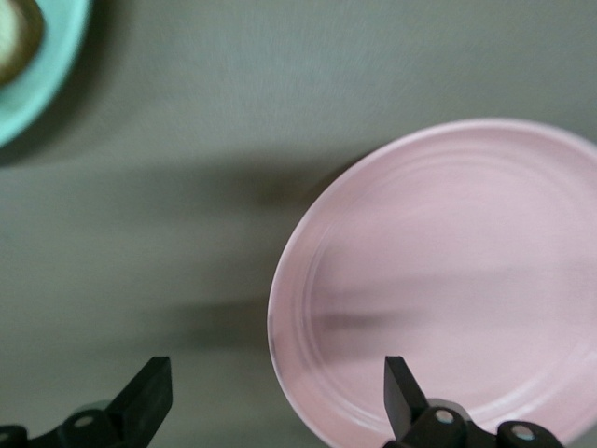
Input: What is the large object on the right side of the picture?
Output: It's a round pink plate.
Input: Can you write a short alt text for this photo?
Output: A robot gripper's black fingers reach over a grey surface with a pink plate and part of a turquoise dish.
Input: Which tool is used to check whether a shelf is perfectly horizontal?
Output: A spirit level
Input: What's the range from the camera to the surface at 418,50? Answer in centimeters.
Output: about 16.9 cm
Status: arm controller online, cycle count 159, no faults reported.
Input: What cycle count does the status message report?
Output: 159 cycles
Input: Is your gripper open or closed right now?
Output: It's open.
